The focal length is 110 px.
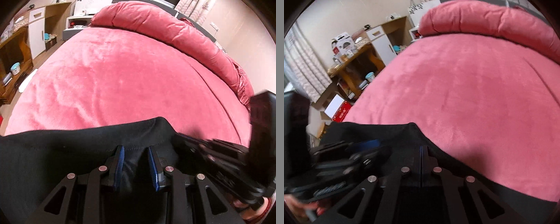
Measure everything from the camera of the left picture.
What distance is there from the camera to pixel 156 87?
19.8 centimetres

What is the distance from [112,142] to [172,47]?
55.2 cm

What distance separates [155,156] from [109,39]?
37.1 cm

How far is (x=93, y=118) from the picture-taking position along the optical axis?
0.133 m

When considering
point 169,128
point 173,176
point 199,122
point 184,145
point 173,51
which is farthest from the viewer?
point 173,51

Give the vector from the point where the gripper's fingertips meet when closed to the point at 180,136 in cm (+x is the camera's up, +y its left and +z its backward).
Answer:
(1.2, -6.5, -1.0)

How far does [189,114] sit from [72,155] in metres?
0.208

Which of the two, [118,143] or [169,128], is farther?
[169,128]

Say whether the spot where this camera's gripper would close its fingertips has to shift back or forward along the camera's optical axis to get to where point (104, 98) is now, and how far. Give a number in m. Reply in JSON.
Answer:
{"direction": "forward", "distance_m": 0.021}

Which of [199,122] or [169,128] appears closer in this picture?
[169,128]

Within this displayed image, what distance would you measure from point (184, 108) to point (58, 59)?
1.027 feet

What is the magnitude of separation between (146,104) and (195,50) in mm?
542

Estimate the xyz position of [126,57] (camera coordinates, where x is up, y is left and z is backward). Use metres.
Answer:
(0.153, 0.024, -0.227)

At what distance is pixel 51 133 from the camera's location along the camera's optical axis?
9.7 centimetres

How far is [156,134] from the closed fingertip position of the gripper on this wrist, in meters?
0.034

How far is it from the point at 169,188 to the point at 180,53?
1.815 feet

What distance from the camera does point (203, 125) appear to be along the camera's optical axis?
0.629ft

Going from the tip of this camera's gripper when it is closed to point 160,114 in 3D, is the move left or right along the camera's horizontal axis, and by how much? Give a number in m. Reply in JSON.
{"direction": "right", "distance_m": 0.039}

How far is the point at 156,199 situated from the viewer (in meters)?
0.097

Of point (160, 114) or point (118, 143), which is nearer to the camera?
point (118, 143)

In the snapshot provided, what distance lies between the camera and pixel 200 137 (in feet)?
0.561

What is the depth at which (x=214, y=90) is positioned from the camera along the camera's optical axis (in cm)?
32.3

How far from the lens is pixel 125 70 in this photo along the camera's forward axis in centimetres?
19.7

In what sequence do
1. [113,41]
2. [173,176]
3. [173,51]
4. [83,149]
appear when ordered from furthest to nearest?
[173,51] → [113,41] → [83,149] → [173,176]

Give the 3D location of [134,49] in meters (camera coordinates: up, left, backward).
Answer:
(0.216, 0.004, -0.269)

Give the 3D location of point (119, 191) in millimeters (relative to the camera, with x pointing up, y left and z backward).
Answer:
(-77, 18, -95)

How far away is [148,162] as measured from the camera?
120 mm
